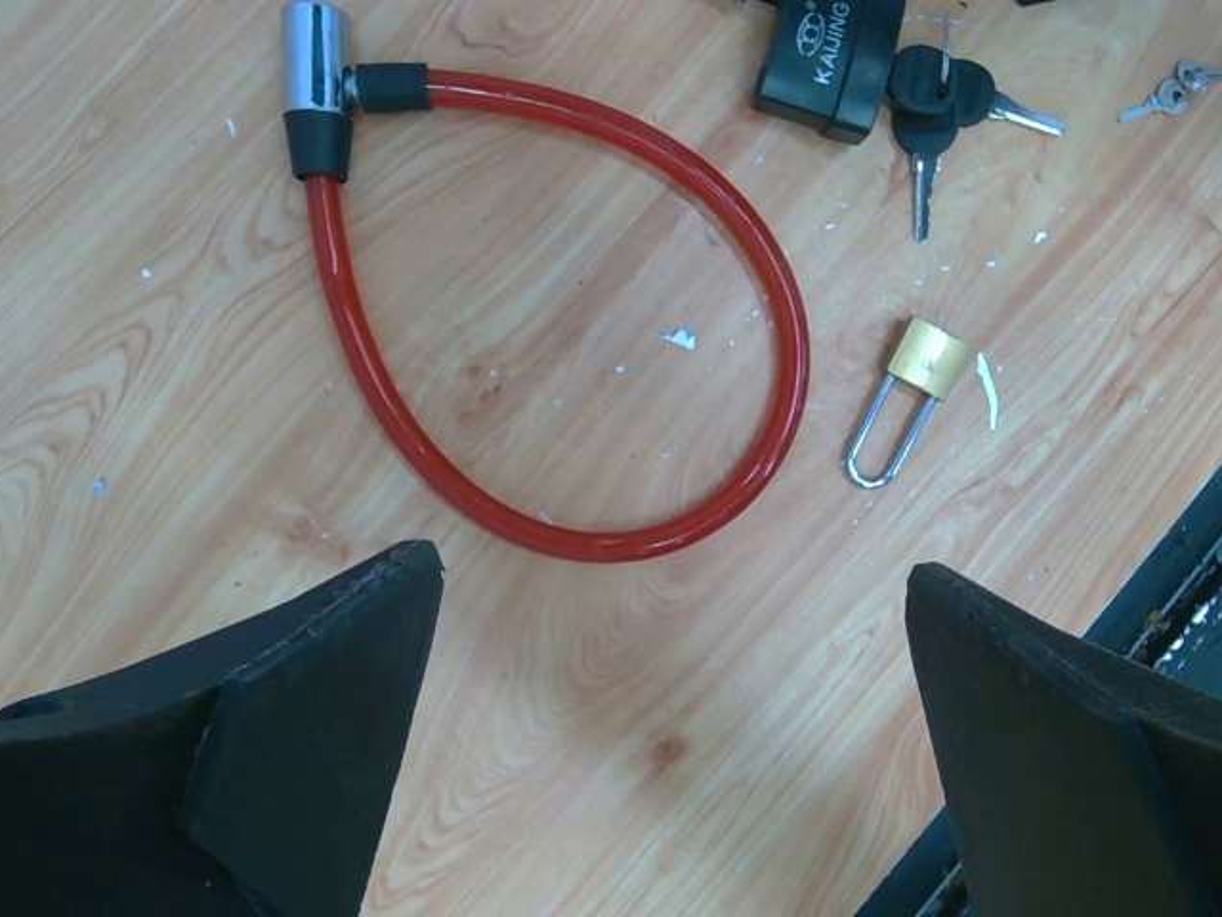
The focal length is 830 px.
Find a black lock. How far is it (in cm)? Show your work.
Location: (823, 75)
Edge pixels: (769, 47), (889, 75)
Span in pixels = sqrt((889 - 769)^2 + (75 - 47)^2) = 123 px
Physical span ≈ 4.7 cm
Depth = focal length * physical span / span in pixels = 830 * 4.7 / 123 = 31.7 cm
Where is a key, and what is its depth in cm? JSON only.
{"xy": [1167, 100], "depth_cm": 36.6}
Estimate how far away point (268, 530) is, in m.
0.322
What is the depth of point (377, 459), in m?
0.326
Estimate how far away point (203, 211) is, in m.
0.313
